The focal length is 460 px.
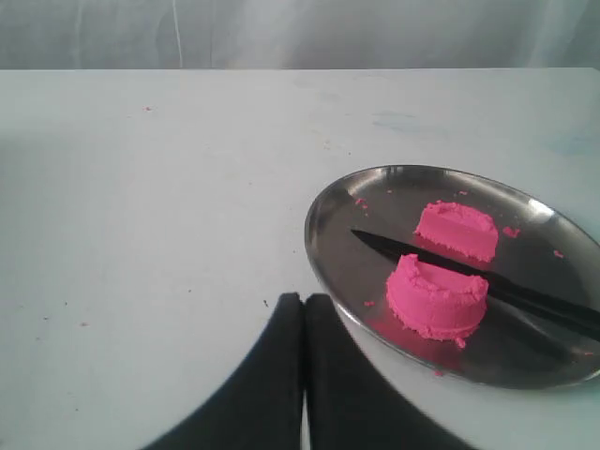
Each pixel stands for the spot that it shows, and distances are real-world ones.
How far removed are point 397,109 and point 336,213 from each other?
0.296m

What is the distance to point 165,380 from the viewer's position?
0.270 metres

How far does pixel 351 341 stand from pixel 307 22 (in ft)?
2.401

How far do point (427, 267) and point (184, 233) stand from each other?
0.641 feet

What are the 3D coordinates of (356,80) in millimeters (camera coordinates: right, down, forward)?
(94, -201, 745)

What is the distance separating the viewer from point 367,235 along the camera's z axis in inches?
15.91

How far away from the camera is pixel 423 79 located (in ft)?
2.556

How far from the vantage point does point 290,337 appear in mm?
91

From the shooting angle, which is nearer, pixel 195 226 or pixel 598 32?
pixel 195 226

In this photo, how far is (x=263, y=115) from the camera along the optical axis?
1.983 feet

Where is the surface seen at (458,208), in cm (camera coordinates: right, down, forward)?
(14.0, 0.3, 40.4)

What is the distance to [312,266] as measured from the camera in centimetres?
35.9

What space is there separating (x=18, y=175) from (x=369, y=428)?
459mm

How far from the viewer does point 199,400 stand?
0.261 m

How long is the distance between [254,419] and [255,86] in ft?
2.175

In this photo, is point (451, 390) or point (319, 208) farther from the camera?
point (319, 208)

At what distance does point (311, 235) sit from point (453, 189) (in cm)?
18.1

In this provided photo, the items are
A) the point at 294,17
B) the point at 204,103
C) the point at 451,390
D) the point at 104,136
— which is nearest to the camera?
the point at 451,390

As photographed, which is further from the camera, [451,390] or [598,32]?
[598,32]

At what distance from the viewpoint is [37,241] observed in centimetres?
35.8

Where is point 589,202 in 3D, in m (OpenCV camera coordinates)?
(0.310, -0.003, 0.498)

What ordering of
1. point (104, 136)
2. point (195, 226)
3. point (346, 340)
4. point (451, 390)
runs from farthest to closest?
1. point (104, 136)
2. point (195, 226)
3. point (451, 390)
4. point (346, 340)

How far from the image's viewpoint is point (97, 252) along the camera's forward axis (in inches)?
13.96
